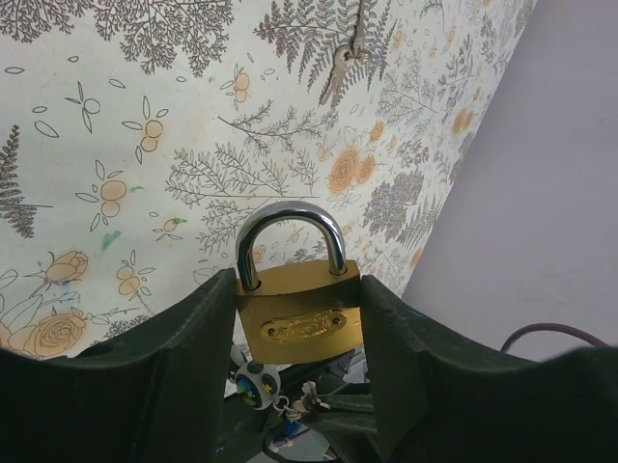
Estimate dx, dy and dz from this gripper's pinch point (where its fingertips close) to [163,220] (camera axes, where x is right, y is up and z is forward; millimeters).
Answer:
(-78, 26, 69)

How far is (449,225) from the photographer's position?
2.235ft

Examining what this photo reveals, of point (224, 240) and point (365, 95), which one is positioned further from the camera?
point (365, 95)

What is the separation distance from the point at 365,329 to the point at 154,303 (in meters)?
0.164

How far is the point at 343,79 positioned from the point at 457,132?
324 mm

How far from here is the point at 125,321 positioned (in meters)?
0.227

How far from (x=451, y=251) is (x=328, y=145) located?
45.6cm

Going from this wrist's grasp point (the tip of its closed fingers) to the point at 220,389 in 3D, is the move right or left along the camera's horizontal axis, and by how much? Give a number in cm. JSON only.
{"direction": "left", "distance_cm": 2.3}

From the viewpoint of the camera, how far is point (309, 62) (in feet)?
0.834

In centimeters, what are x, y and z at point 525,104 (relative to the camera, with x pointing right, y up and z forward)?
(36.6, 21.3, 61.2)

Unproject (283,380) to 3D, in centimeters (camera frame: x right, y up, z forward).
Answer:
(-2.2, -17.5, 45.5)

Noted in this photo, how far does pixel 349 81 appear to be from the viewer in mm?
297

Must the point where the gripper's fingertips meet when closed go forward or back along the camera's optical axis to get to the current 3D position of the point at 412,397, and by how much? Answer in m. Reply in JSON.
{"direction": "back", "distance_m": 0.080}

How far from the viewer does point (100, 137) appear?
171 millimetres

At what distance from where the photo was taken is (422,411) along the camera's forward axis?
63 millimetres

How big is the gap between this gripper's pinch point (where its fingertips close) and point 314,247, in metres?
0.219

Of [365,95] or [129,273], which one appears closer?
[129,273]

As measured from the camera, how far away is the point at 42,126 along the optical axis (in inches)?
5.99

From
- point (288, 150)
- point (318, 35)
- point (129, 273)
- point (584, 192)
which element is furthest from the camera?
point (584, 192)

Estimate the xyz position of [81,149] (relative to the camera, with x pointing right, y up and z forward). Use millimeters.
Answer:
(-98, 38, 167)

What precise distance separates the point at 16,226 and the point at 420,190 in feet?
1.570

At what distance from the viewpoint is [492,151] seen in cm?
64.0

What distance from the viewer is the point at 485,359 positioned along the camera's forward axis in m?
0.067

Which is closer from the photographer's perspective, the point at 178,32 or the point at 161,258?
the point at 178,32

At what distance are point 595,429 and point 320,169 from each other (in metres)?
0.296

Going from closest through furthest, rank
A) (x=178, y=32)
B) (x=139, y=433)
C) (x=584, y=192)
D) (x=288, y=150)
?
(x=139, y=433) < (x=178, y=32) < (x=288, y=150) < (x=584, y=192)

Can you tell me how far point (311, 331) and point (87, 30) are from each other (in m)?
0.149
